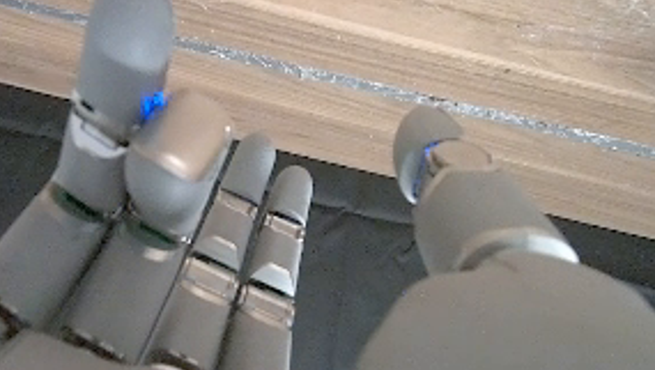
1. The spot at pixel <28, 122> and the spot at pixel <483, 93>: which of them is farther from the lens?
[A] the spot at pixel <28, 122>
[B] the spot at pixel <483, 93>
A
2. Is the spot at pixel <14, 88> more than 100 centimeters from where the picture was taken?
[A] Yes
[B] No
B
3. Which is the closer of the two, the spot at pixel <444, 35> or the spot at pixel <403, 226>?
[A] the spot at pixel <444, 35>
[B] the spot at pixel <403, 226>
A
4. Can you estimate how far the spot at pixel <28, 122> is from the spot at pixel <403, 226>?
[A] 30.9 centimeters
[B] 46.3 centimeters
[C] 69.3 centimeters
B
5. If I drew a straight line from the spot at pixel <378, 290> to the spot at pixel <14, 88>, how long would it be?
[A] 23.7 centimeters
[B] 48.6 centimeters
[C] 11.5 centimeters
B
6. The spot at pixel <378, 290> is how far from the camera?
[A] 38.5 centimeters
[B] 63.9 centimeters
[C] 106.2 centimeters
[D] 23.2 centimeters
B
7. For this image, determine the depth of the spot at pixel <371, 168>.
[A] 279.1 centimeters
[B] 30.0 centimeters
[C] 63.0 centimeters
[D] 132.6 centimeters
C
